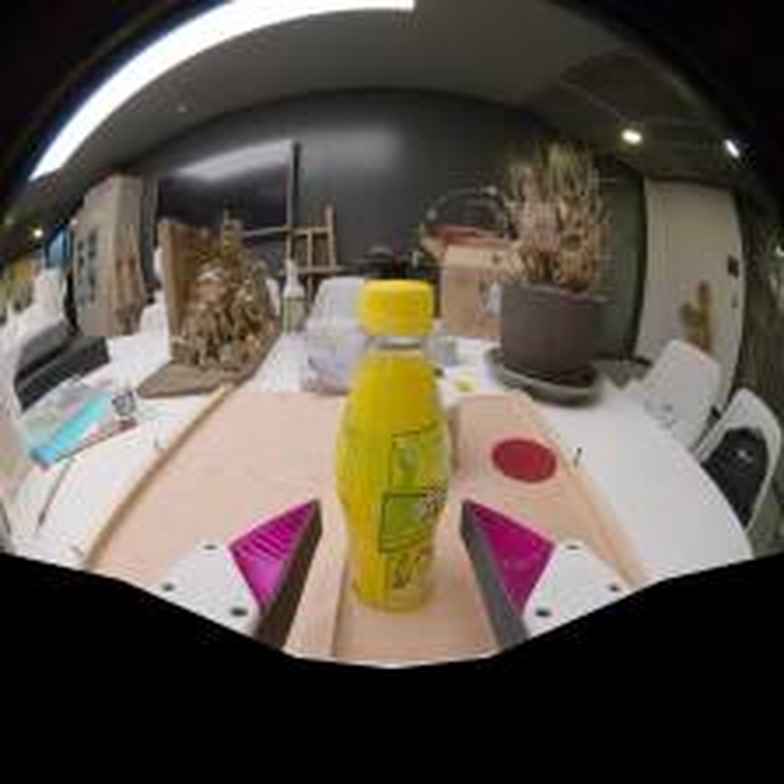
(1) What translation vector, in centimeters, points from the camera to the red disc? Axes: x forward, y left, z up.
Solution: (36.4, -15.9, -8.9)
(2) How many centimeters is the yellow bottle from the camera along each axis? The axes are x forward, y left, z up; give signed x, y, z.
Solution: (12.8, -0.1, -2.3)
